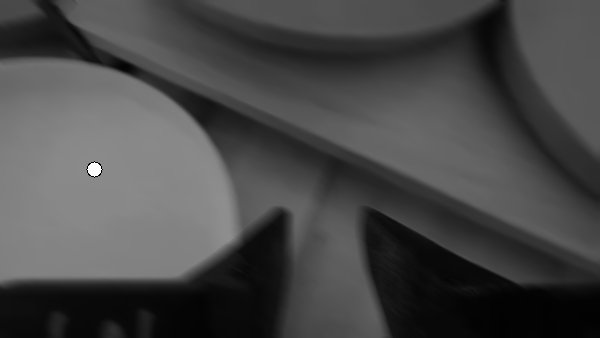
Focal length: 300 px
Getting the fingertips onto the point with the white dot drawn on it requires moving 4 inches to the left, 0 inches up and 2 inches forward.
